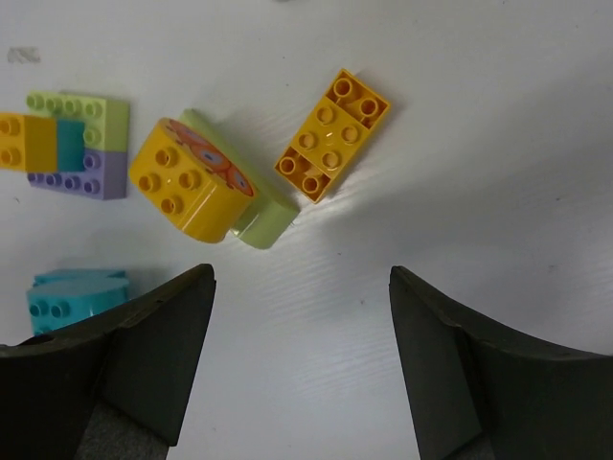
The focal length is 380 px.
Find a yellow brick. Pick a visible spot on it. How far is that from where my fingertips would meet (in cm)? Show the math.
Where the fingertips would meet: at (300, 275), depth ~ 14.9 cm
Yellow brick: at (29, 138), depth ~ 20.4 cm
Ahead = object depth - fingertip depth = 20.4 - 14.9 = 5.5 cm
Right of the fingertips ~ -15.1 cm
Down from the fingertips ~ -6.8 cm
Distance = sqrt(ahead**2 + right**2 + down**2) = sqrt(5.5**2 + (-15.1)**2 + (-6.8)**2) = 17.4 cm
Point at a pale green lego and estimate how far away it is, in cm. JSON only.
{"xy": [271, 213], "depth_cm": 21.0}
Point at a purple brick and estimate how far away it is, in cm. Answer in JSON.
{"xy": [102, 179], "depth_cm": 23.7}
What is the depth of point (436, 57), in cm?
19.0
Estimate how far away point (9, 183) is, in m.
0.286
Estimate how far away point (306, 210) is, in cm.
22.2
